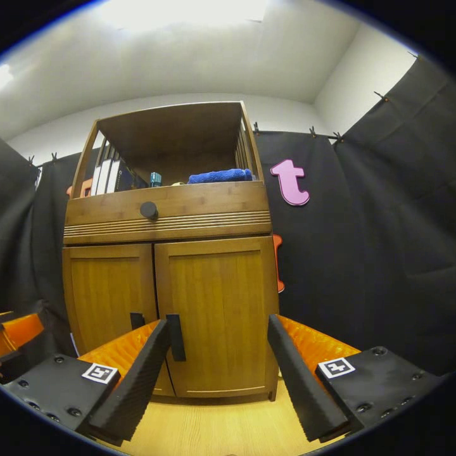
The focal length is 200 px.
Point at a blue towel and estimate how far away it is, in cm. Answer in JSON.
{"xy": [235, 175], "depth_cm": 54.9}
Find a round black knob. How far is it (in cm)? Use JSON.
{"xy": [149, 211], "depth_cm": 44.8}
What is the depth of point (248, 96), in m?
2.168
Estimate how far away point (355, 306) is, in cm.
84.8
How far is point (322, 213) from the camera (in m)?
0.984
